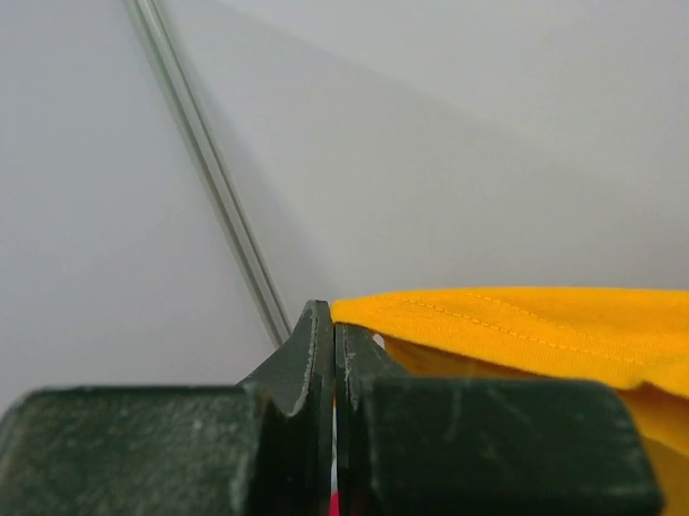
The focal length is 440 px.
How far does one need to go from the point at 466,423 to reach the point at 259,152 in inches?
23.06

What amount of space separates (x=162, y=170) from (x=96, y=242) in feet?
0.401

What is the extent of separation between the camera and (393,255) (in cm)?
61.0

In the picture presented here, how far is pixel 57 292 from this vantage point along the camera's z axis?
458mm

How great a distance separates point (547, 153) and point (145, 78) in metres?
0.489

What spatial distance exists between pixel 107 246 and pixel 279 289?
264mm

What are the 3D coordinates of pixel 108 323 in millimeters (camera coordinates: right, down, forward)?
(-265, 74, 485)

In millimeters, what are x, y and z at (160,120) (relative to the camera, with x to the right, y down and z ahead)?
(-231, -173, 543)

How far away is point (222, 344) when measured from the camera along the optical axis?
23.85 inches

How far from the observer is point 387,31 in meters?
0.486

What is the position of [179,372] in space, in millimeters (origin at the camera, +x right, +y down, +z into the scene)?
(-209, 145, 548)

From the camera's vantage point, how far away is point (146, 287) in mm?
517

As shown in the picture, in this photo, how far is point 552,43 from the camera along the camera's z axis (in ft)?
1.492

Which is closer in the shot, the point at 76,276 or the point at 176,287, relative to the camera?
the point at 76,276

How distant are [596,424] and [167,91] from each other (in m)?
0.605

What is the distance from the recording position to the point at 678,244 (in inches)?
20.15

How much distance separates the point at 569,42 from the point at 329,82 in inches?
10.36

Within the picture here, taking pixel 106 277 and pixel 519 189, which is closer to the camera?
pixel 106 277

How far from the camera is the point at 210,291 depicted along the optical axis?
59.2 centimetres

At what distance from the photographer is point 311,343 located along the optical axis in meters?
0.103

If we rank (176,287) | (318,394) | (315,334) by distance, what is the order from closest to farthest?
1. (318,394)
2. (315,334)
3. (176,287)

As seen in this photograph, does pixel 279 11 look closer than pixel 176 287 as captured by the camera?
Yes

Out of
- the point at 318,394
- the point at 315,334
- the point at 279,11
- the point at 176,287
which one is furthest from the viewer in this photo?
the point at 176,287
